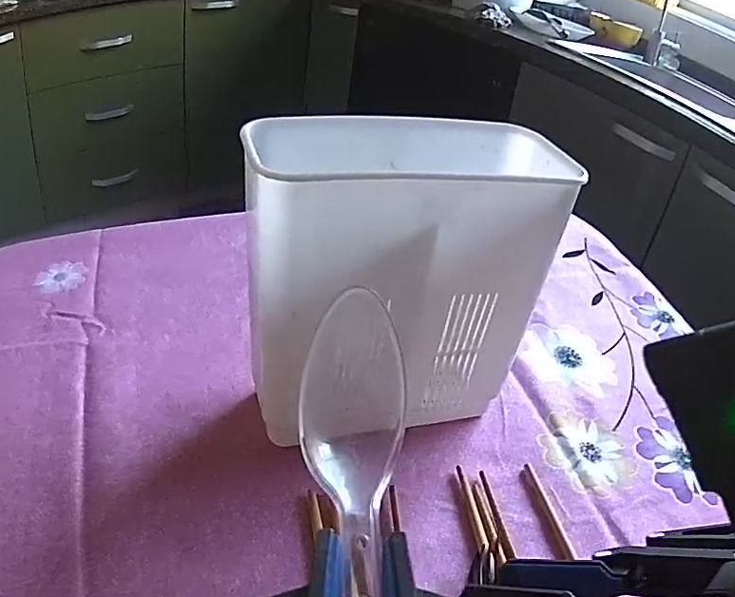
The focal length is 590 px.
distance camera pixel [17, 307] 370 mm
which one closer to camera, pixel [356, 342] or pixel [369, 512]? Pixel [369, 512]
Report the depth value at pixel [289, 66]. 1782 mm
Checking: how far is pixel [305, 486] from pixel [289, 66]? 1739 mm
Check whether the distance from the camera to pixel [286, 48] is below 1200 mm. (yes/no) No
need distance pixel [356, 342] to pixel [17, 307] 324 mm
How far does pixel [286, 48] sit from pixel [168, 77]? 381 mm
How do pixel [168, 77] and pixel [305, 486] compare, which is closer to the camera? Pixel [305, 486]
